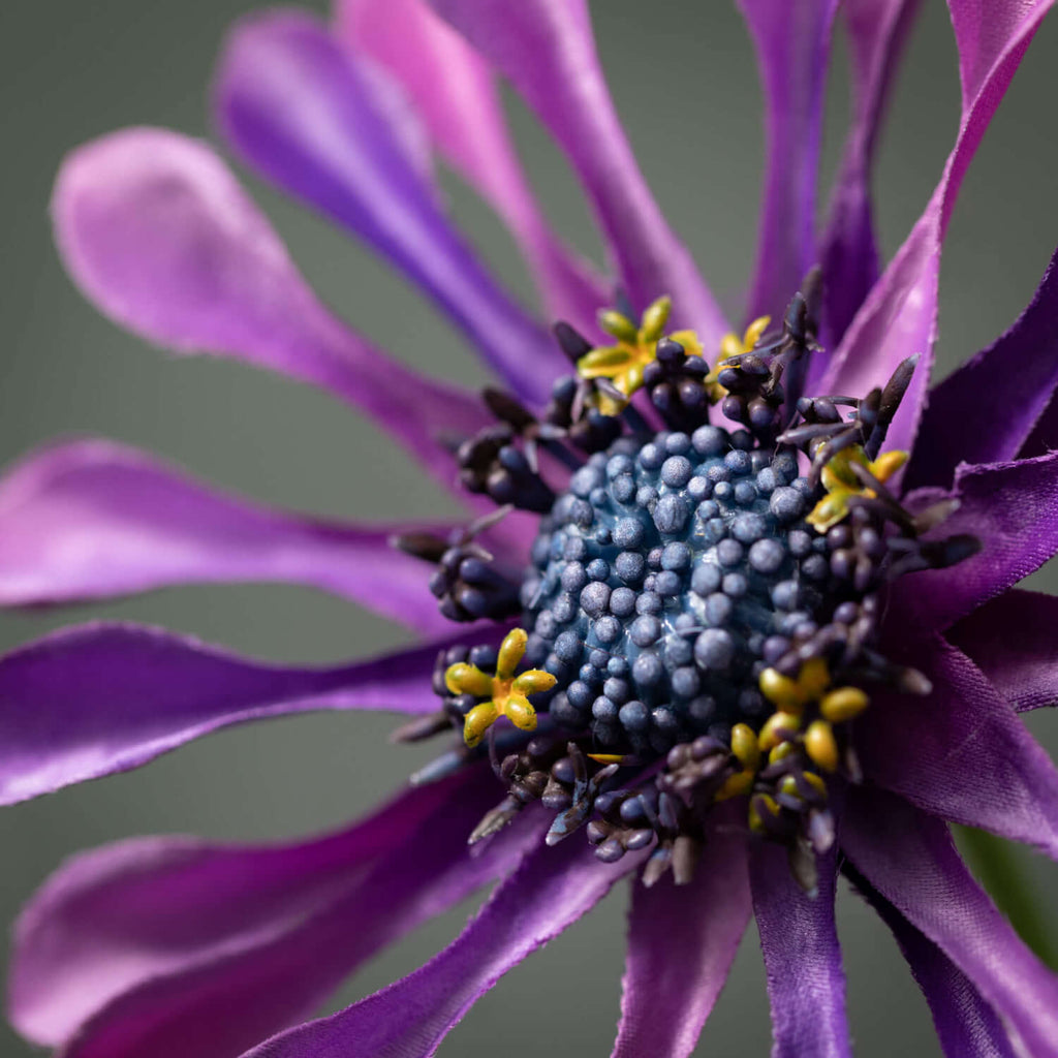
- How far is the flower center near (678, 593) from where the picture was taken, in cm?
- 4.0 cm
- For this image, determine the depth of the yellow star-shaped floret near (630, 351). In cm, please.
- 4.4 cm
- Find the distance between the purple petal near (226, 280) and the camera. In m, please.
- 0.051 m
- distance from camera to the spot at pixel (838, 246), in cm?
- 4.4 cm
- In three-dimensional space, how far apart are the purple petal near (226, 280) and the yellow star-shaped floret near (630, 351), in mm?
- 12 mm
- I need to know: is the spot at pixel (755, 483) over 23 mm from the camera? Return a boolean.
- true
